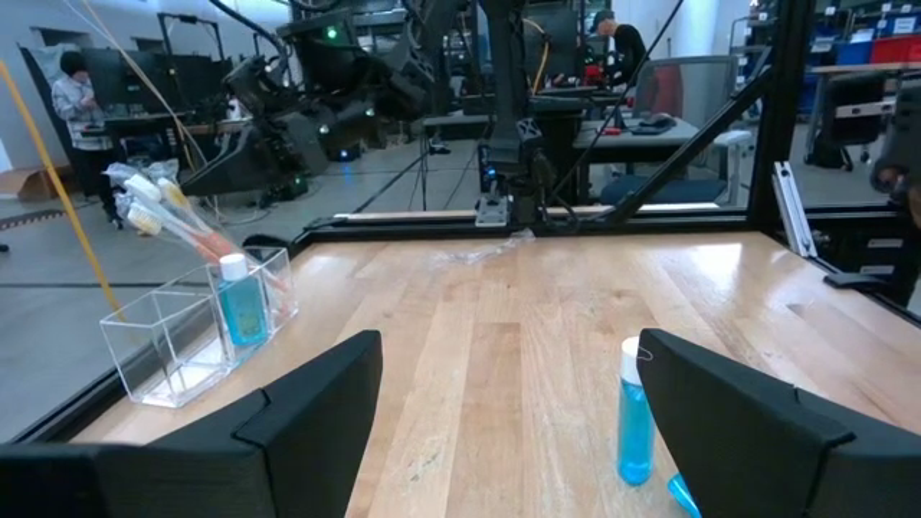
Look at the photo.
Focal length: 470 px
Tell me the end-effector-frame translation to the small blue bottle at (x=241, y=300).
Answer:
left: 0.222 meters, down: 0.126 meters, forward: 0.302 meters
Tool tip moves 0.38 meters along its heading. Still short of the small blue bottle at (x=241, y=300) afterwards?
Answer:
no
